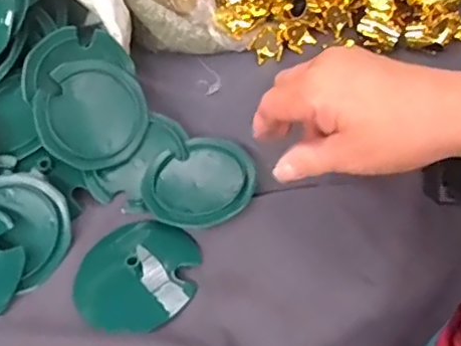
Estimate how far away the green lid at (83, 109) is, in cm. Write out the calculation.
Endpoints: (33, 114), (148, 114)
True size ≈ 8.1 cm
Size in pixels = 148 - 33 = 115 px
Focal length ≈ 580 px
Depth = focal length * true size / size in pixels = 580 * 8.1 / 115 = 40.9 cm
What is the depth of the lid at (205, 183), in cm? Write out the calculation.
Endpoints: (141, 184), (256, 184)
True size ≈ 7.8 cm
Size in pixels = 256 - 141 = 115 px
Depth = focal length * true size / size in pixels = 580 * 7.8 / 115 = 39.3 cm
